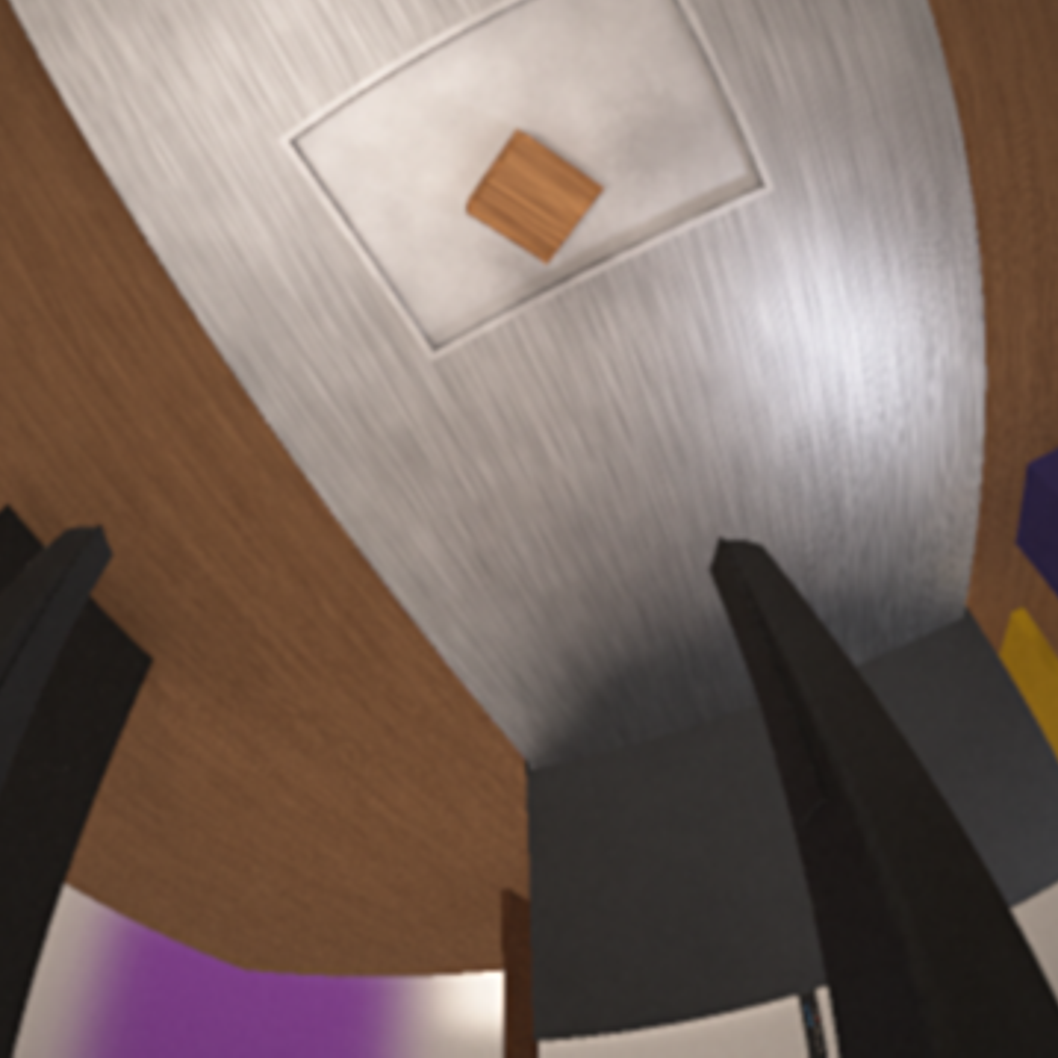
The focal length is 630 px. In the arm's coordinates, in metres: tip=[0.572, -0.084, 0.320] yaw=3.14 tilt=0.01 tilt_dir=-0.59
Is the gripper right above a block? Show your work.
Block: pixel (531, 195)
Spot straight below the gripper: (461, 208)
Gap right in the picture: about 0.036 m
Gap up in the picture: about 0.015 m
Picture right, in the arm's axes = (cos(yaw), sin(yaw)) = (cos(3.14), sin(3.14)) = (-1.000, 0.002)
Picture up, in the arm's axes = (-sin(yaw), cos(yaw)) = (-0.002, -1.000)
Move = gap right * picture right + gap up * picture up = 0.036 * (-1.000, 0.002) + 0.015 * (-0.002, -1.000) = (-0.036, -0.015) m
New position = tip + move = (0.572, -0.084) + (-0.036, -0.015) = (0.536, -0.099) m
Length of the move = sqrt((-0.036)^2 + (-0.015)^2) = 0.039 m
Lined up (within 0.02 m)? 0.039 >= 0.02, so no
